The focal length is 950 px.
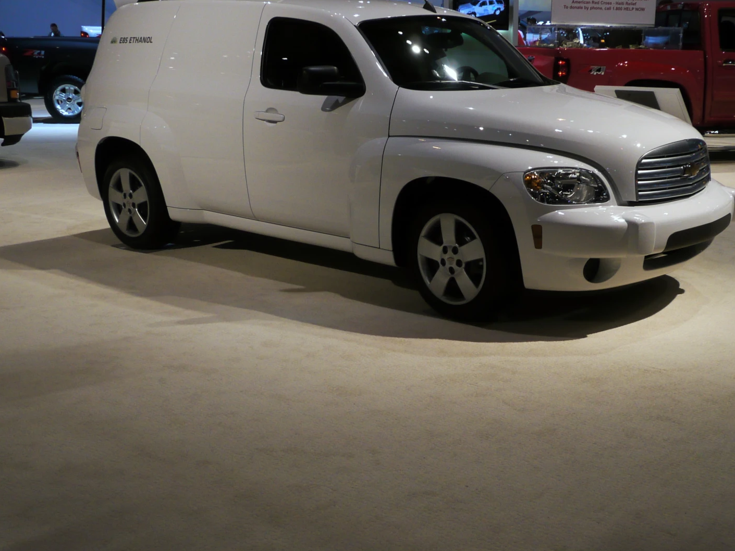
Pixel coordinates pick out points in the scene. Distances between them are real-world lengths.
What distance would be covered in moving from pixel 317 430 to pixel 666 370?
175 centimetres

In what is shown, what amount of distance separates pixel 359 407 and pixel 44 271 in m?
3.33

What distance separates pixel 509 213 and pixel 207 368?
1.71 meters

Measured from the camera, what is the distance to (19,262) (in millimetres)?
6824

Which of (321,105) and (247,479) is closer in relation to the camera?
(247,479)

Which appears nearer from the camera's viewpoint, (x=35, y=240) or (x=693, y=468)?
(x=693, y=468)

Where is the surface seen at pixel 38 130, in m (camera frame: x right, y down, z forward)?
(-5.25, -2.31, 15.78)

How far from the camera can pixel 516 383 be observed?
4.32 m

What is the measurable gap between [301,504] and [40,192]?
7.31 m

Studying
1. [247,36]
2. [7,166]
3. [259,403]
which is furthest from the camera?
[7,166]

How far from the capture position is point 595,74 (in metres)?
10.9

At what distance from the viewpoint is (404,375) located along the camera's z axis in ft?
14.7

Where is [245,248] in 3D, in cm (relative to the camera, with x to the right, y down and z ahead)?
(-90, -20, 717)

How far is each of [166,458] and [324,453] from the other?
60 centimetres

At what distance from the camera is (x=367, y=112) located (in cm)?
550

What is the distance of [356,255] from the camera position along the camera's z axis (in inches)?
226

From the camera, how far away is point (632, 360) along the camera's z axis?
15.1 ft

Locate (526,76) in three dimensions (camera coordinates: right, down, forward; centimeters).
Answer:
(102, -128, 610)

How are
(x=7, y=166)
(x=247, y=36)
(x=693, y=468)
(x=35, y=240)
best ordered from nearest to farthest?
(x=693, y=468) → (x=247, y=36) → (x=35, y=240) → (x=7, y=166)

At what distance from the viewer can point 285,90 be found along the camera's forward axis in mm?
5941

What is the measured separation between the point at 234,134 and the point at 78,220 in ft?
8.89

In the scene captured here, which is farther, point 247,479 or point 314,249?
point 314,249

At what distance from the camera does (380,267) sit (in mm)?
6551
